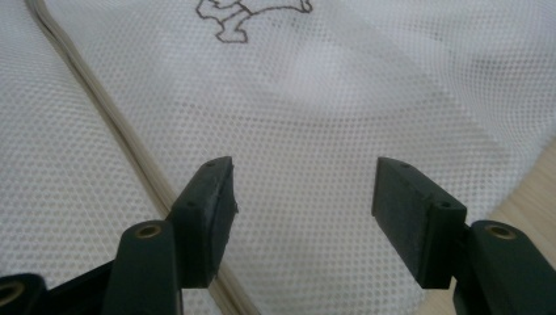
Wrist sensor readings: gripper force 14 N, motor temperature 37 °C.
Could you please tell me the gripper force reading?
14 N
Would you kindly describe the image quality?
Slightly soft and grainy
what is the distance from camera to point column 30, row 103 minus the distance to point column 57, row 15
-0.037m.
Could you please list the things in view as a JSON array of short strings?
["white mesh fabric", "beige zipper", "brown outline design", "black gripper fingers", "light wooden surface"]
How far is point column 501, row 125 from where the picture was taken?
0.215m.
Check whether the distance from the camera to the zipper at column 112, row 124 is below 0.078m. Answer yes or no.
No.
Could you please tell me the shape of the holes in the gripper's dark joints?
Round
